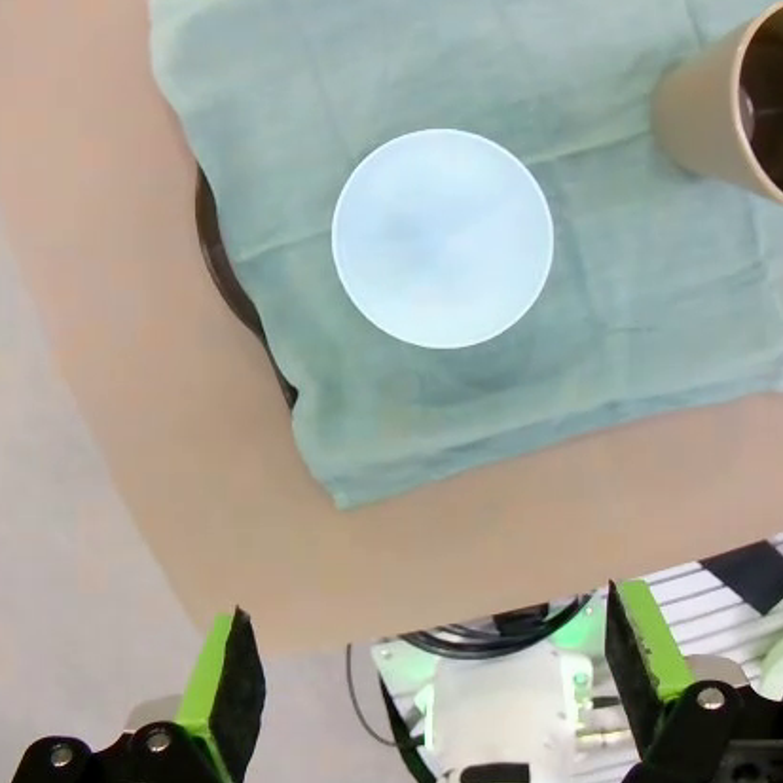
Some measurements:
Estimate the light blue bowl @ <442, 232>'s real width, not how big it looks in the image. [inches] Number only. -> 4.6
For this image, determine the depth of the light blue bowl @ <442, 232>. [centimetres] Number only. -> 36.5
